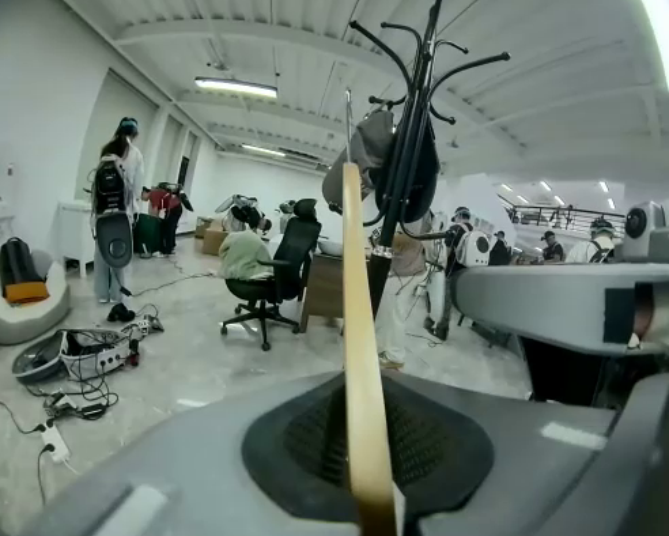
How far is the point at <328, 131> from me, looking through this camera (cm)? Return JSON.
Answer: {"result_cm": 364.2}
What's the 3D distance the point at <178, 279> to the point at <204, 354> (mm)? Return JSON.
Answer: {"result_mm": 1558}
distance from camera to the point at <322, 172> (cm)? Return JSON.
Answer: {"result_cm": 539.9}
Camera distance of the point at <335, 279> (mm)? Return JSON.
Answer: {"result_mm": 1755}
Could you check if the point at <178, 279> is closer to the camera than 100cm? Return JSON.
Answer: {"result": false}
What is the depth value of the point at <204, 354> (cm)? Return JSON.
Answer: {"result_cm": 130.8}
